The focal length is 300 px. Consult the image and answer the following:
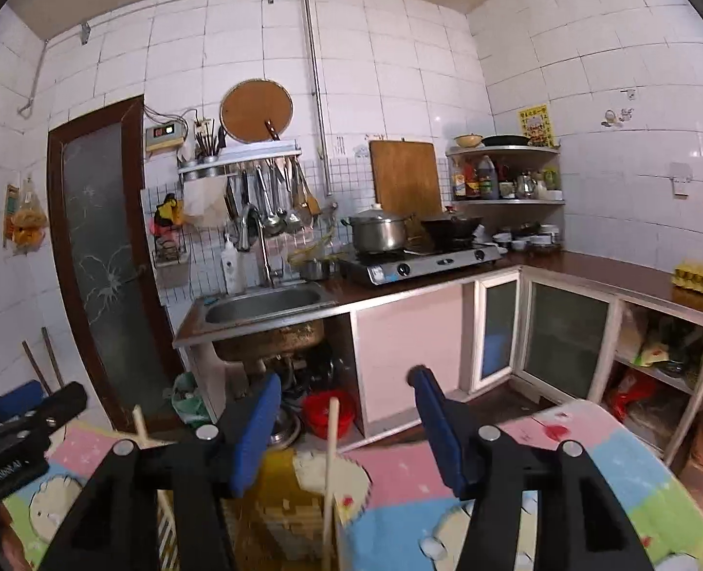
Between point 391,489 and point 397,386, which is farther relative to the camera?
point 397,386

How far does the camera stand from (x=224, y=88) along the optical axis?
1.201 m

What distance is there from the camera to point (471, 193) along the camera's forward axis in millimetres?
1719

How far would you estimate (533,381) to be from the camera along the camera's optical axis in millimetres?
1326

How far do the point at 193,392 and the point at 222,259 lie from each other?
68.5 cm

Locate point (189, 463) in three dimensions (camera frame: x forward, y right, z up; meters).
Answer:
(0.059, -0.042, -0.046)

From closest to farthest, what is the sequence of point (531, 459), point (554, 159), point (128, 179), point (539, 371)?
point (531, 459) → point (128, 179) → point (539, 371) → point (554, 159)

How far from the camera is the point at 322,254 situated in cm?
151.0

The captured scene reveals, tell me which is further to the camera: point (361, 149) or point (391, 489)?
point (361, 149)

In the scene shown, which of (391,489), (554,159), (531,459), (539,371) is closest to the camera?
(531,459)

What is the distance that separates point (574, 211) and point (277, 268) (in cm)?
177.1

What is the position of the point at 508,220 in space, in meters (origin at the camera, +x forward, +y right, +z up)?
(1.898, 1.113, 0.467)

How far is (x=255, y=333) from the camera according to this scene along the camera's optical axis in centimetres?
99.9

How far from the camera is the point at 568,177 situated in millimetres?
1404

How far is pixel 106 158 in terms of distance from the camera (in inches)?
41.57

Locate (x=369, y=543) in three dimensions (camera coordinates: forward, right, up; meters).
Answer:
(0.220, 0.020, -0.260)

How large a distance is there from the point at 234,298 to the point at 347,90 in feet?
4.151

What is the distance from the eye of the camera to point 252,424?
0.274 feet

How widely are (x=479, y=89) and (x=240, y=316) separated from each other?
2.202m

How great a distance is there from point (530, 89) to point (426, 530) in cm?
227.4

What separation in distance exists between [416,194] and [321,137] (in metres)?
0.631

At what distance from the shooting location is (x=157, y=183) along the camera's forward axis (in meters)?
1.185

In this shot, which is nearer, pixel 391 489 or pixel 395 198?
pixel 391 489
